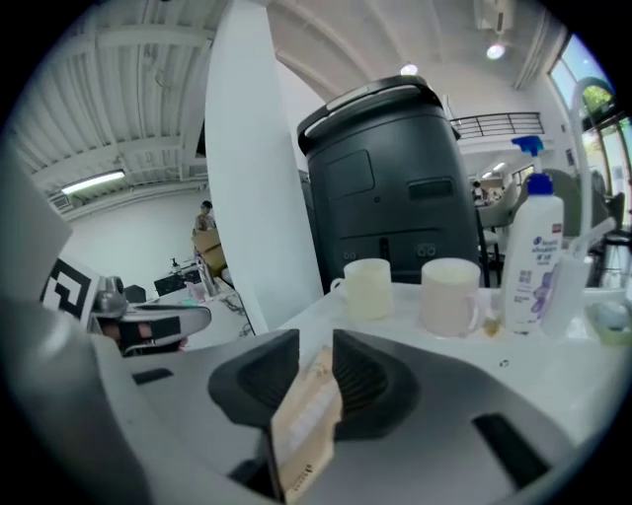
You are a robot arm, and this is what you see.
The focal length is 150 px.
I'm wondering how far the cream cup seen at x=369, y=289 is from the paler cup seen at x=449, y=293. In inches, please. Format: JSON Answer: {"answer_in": 4.8}
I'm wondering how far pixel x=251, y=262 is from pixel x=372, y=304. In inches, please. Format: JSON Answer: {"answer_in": 11.4}
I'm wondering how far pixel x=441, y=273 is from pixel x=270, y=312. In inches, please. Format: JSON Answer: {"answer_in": 15.4}
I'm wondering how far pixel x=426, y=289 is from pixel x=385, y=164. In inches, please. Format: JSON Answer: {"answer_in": 13.5}
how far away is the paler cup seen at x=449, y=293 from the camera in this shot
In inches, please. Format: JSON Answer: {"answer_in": 5.9}
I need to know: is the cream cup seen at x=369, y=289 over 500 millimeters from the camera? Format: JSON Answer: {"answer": false}
